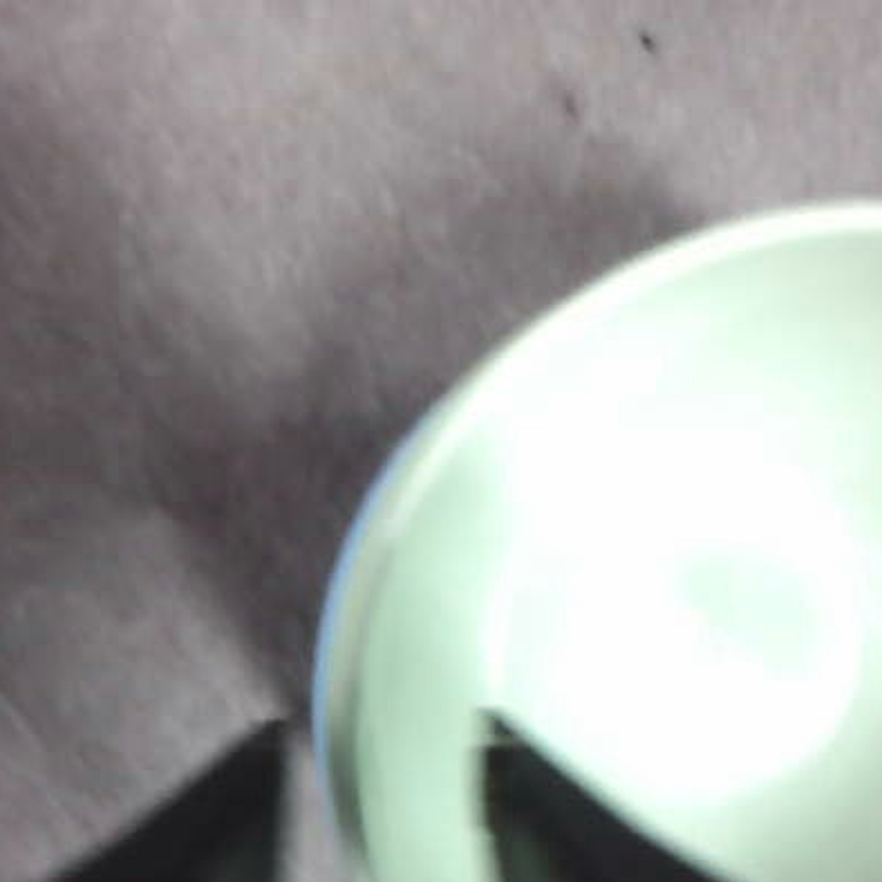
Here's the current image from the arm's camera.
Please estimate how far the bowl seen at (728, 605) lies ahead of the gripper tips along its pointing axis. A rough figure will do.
75 millimeters
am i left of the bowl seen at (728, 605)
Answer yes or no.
yes
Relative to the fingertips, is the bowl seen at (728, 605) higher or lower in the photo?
higher
